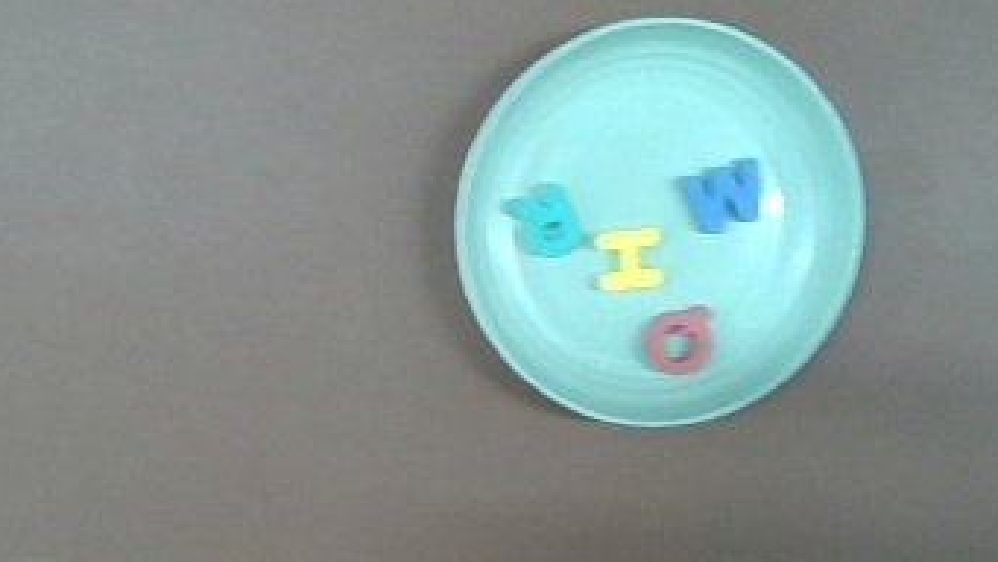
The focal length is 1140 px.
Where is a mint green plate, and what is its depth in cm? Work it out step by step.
Location: (677, 144)
Endpoints: (514, 368), (806, 76)
Span in pixels = √((806 − 514)² + (368 − 76)²) = 413 px
Physical span ≈ 19.9 cm
Distance from the camera = focal length × physical span / span in pixels = 1140 × 19.9 / 413 = 54.9 cm
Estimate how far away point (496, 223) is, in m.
0.572
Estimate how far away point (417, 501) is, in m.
0.608
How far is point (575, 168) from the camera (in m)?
0.572
